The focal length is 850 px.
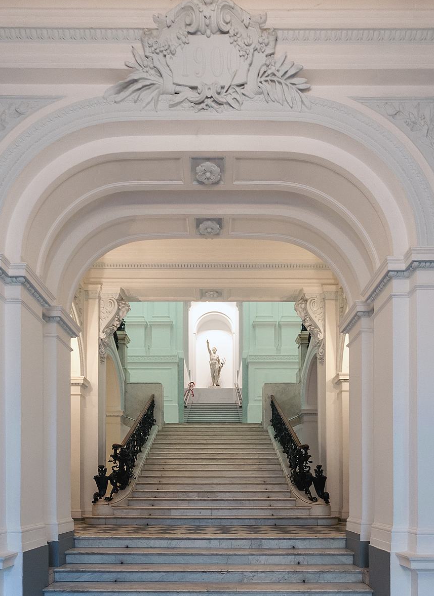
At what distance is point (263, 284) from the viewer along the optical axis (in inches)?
553

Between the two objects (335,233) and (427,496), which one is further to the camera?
(335,233)

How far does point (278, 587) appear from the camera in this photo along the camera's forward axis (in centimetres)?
815

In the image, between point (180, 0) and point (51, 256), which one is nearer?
point (180, 0)

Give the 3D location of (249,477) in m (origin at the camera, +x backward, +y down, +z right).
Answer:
(-14.36, 3.05, 0.55)

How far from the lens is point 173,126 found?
7614 mm

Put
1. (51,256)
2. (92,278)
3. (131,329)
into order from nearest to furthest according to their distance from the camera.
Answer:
(51,256), (92,278), (131,329)

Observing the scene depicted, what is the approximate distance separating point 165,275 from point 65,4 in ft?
23.0

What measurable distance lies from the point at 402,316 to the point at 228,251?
20.5 feet

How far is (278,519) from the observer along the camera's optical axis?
11.8 metres

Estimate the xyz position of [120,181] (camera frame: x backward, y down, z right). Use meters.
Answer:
(-8.57, -1.17, -0.97)

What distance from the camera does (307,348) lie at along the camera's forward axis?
1850cm

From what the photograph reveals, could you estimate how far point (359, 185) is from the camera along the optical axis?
770cm

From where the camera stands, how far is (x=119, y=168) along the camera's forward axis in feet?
27.2

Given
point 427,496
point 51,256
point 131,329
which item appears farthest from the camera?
point 131,329

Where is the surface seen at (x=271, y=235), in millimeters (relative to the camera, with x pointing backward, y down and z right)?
(-10363, -756, 658)

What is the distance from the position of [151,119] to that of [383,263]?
2.39m

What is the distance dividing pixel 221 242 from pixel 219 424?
7.27 metres

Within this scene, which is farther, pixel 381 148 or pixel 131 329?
pixel 131 329

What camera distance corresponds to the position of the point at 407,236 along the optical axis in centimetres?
737

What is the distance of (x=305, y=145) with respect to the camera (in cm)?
772

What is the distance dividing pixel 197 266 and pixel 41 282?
5.51 metres

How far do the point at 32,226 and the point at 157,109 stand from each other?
1593 mm
